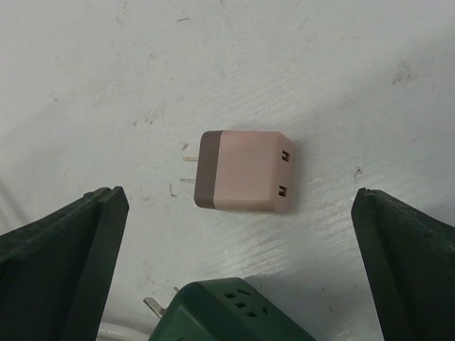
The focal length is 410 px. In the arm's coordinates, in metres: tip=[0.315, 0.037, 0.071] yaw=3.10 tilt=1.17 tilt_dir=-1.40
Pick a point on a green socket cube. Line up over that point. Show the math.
Green socket cube: pixel (227, 336)
Going straight down, the gripper lands at: (302, 213)
Gap right in the picture ~ -0.013 m
Gap up in the picture ~ -0.052 m
Picture right, in the arm's axes = (cos(yaw), sin(yaw)) = (cos(3.10), sin(3.10)) = (-0.999, 0.042)
Picture up, in the arm's axes = (-sin(yaw), cos(yaw)) = (-0.042, -0.999)
Move = gap right * picture right + gap up * picture up = -0.013 * (-0.999, 0.042) + (-0.052) * (-0.042, -0.999) = (0.015, 0.051) m
Target = tip + move = (0.315, 0.037) + (0.015, 0.051) = (0.330, 0.088) m
Distance to move = sqrt(0.015**2 + 0.051**2) = 0.053 m
Already lined up (within 0.02 m)? 0.053 >= 0.02, so no
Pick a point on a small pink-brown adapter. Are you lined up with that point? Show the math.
Small pink-brown adapter: pixel (245, 170)
Going straight down, the gripper lands at: (302, 213)
Gap right in the picture ~ -0.020 m
Gap up in the picture ~ 0.020 m
Picture right, in the arm's axes = (cos(yaw), sin(yaw)) = (cos(3.10), sin(3.10)) = (-0.999, 0.042)
Picture up, in the arm's axes = (-sin(yaw), cos(yaw)) = (-0.042, -0.999)
Move = gap right * picture right + gap up * picture up = -0.020 * (-0.999, 0.042) + 0.020 * (-0.042, -0.999) = (0.019, -0.021) m
Target = tip + move = (0.315, 0.037) + (0.019, -0.021) = (0.334, 0.016) m
Distance to move = sqrt(0.019**2 + (-0.021)**2) = 0.028 m
Lined up (within 0.02 m)? 0.028 >= 0.02, so no
